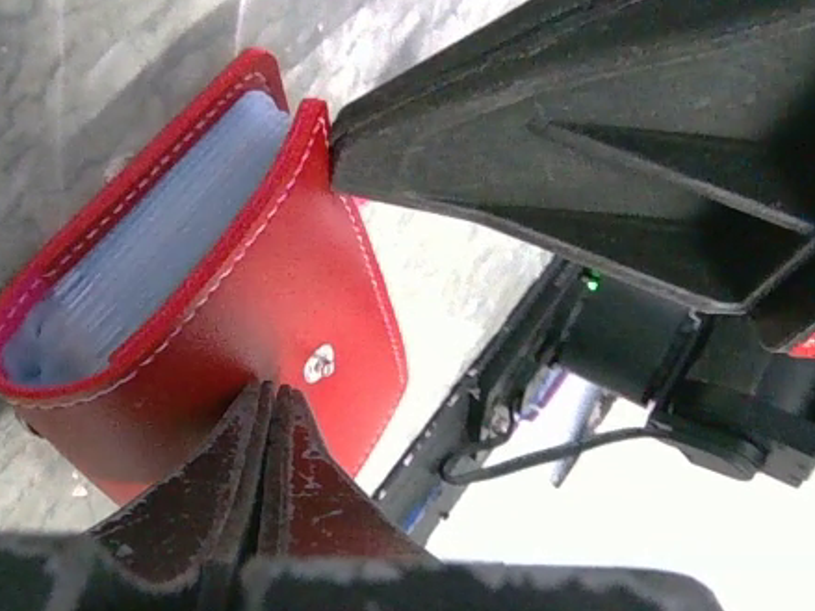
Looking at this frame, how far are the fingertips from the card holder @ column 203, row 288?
3.8 cm
